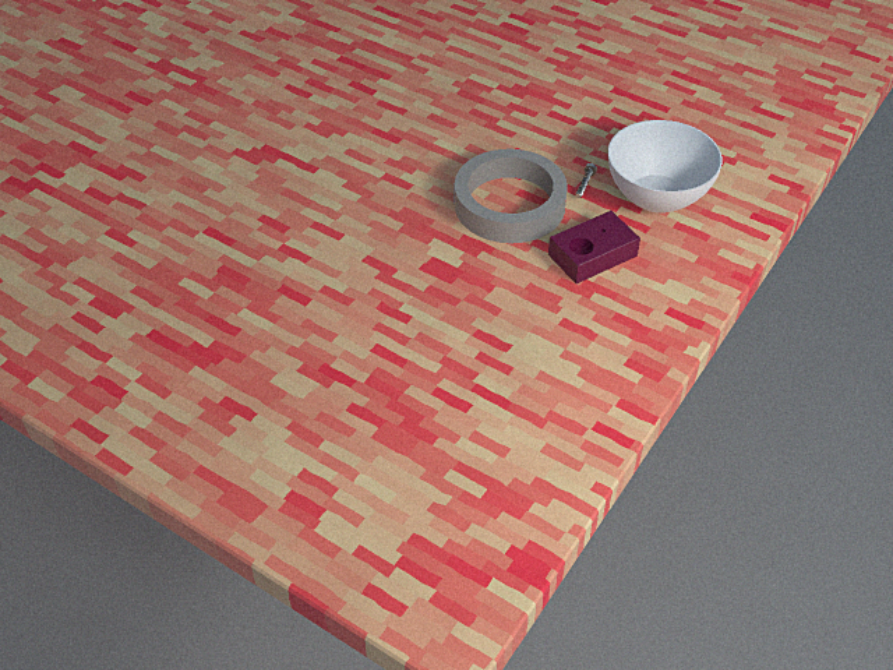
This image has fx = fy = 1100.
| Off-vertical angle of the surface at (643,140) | 22° |
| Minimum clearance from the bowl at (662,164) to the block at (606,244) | 0.020 m |
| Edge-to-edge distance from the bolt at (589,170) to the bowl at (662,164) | 0.024 m |
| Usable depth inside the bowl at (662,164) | 0.044 m |
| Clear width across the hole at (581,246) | 0.021 m |
